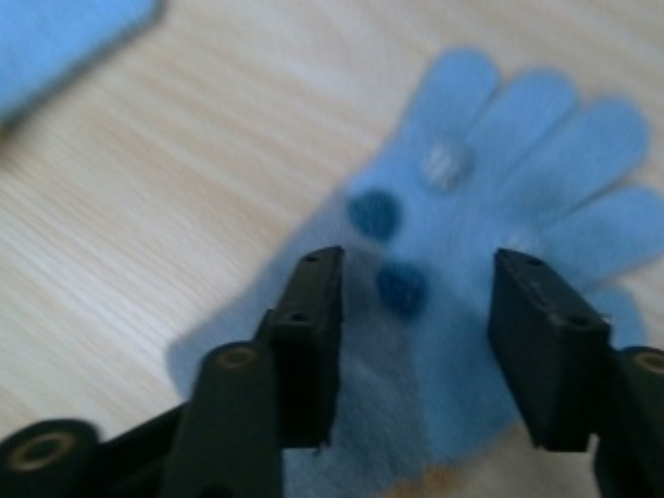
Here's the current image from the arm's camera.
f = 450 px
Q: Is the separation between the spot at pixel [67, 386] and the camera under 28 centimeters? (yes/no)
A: Yes
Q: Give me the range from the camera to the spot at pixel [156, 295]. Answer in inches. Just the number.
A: 5.2
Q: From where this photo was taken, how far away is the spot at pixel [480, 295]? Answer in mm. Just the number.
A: 96
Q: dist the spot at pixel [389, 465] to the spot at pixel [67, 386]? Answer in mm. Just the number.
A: 93
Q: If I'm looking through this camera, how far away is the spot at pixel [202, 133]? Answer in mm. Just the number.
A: 135
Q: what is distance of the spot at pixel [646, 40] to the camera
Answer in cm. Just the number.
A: 11.5
